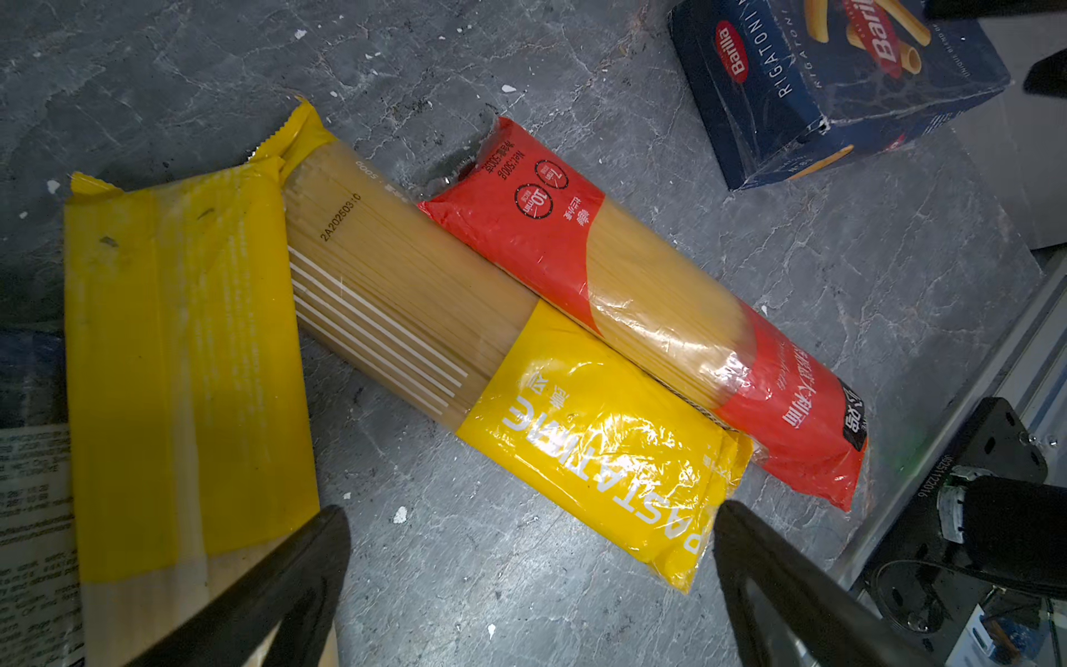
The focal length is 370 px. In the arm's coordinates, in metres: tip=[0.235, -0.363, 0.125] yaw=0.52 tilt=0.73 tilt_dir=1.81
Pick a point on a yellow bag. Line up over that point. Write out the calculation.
Yellow bag: pixel (428, 318)
Going straight down, the gripper lands at: (479, 466)
Offset right in the image ≈ -0.030 m
Offset up in the image ≈ 0.069 m
Image right, in the arm's axes = (cos(yaw), sin(yaw)) = (cos(0.52), sin(0.52)) = (0.868, 0.497)
Image up, in the arm's axes = (-sin(yaw), cos(yaw)) = (-0.497, 0.868)
Move = offset right · image right + offset up · image up = -0.030 · (0.868, 0.497) + 0.069 · (-0.497, 0.868) = (-0.060, 0.045) m
Target = tip + move = (0.235, -0.363) + (-0.060, 0.045) = (0.175, -0.318) m
Distance to move = √((-0.060)² + 0.045²) = 0.075 m
Lined up to begin with (within 0.02 m)? 0.075 ≥ 0.02, so no
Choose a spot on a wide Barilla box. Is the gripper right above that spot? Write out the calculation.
Wide Barilla box: pixel (820, 81)
Going straight down, the gripper lands at: (479, 466)
Offset right in the image ≈ 0.195 m
Offset up in the image ≈ 0.209 m
Image right, in the arm's axes = (cos(yaw), sin(yaw)) = (cos(0.52), sin(0.52)) = (0.868, 0.497)
Image up, in the arm's axes = (-sin(yaw), cos(yaw)) = (-0.497, 0.868)
Move = offset right · image right + offset up · image up = 0.195 · (0.868, 0.497) + 0.209 · (-0.497, 0.868) = (0.065, 0.278) m
Target = tip + move = (0.235, -0.363) + (0.065, 0.278) = (0.300, -0.085) m
Distance to move = √(0.065² + 0.278²) = 0.285 m
Lined up (within 0.02 m)? 0.285 ≥ 0.02, so no
